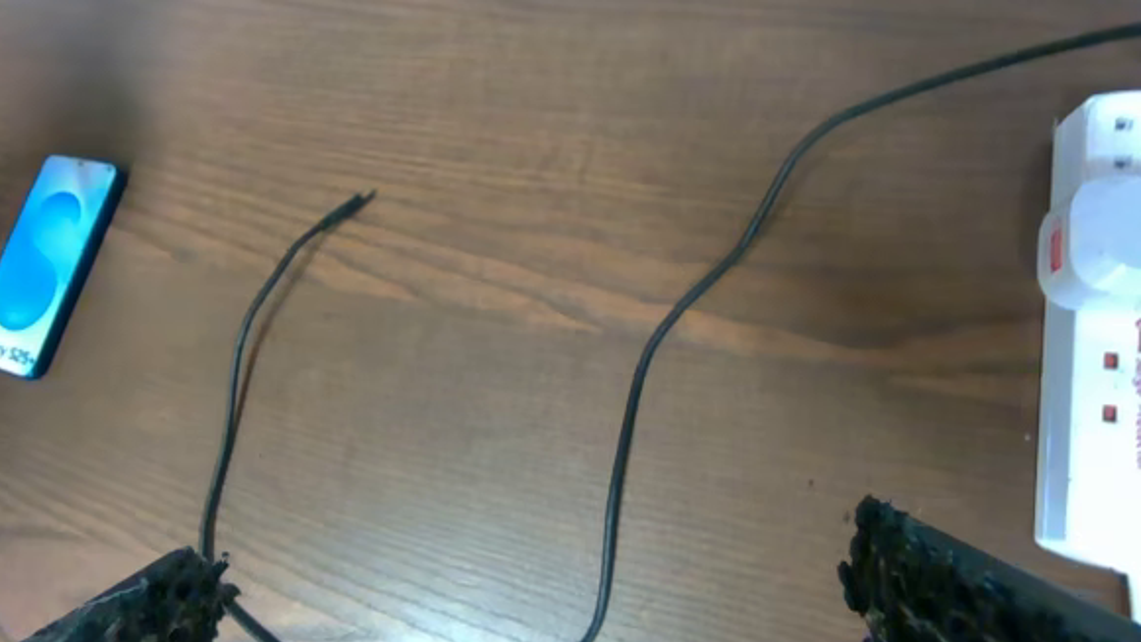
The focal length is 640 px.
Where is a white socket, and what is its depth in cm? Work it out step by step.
Position in the image: (1092, 354)
Edges: (1086, 99), (1086, 564)
Span in pixels = 564 - 99 = 465 px
Actual span ≈ 20.0 cm
Distance = focal length × actual span / span in pixels = 640 × 20.0 / 465 = 27.5 cm
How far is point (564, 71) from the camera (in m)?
0.379
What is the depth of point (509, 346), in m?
0.347
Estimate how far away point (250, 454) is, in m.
0.370
